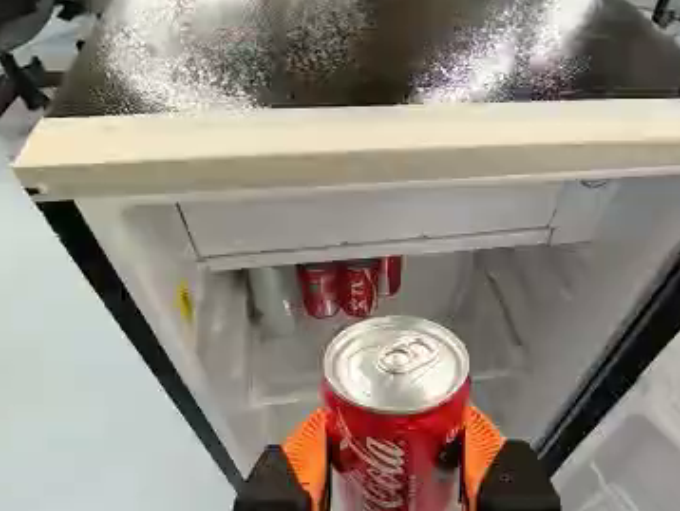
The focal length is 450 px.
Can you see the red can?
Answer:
Yes.
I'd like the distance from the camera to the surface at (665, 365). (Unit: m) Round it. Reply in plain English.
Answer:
Its depth is about 0.31 m.
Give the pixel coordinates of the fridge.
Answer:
(378, 152)
